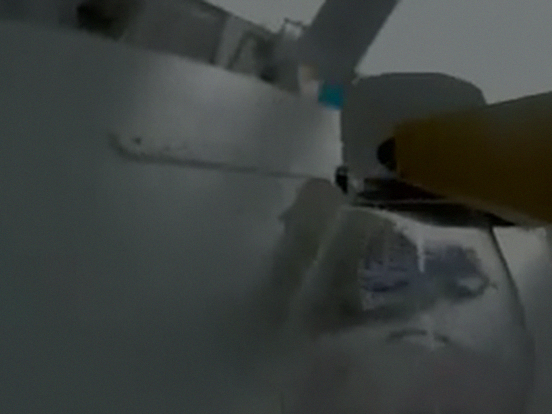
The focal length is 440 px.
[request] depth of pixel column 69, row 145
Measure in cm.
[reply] 36.3
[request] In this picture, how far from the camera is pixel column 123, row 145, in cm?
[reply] 41.3
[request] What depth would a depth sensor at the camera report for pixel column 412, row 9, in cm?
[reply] 269.9
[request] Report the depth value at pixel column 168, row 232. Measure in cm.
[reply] 31.6
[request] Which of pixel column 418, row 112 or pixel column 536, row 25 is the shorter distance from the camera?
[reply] pixel column 418, row 112
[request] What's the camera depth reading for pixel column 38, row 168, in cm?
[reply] 30.6
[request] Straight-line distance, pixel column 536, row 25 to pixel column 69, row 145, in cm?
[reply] 269.7
